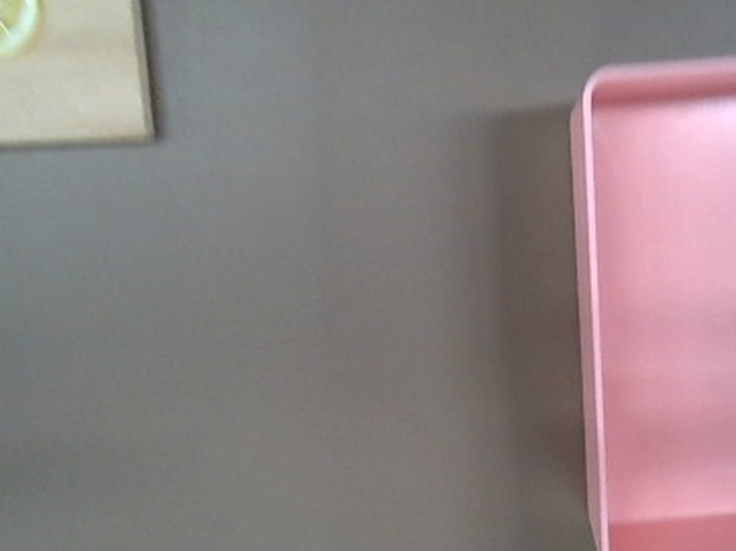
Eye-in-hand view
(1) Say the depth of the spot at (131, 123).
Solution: 20.9 inches
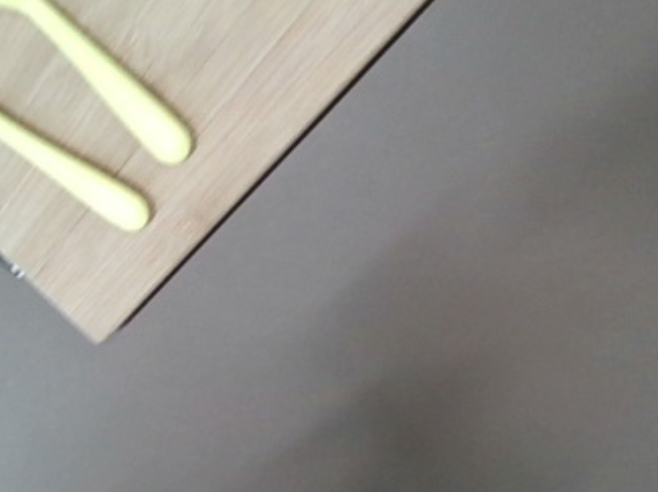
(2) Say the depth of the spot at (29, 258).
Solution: 17.5 inches
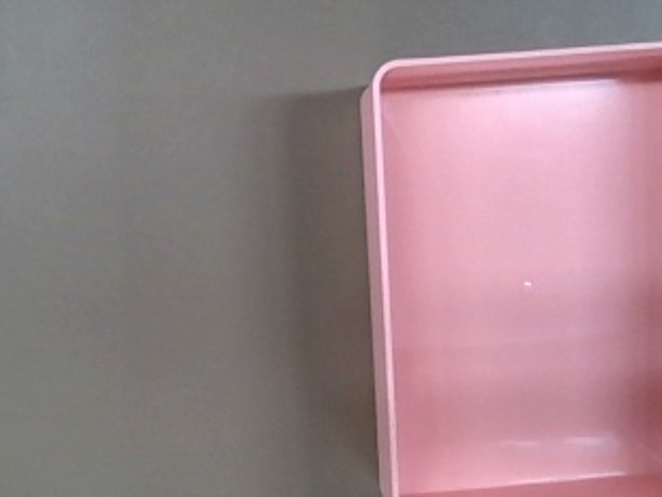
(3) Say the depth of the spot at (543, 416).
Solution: 24.8 inches
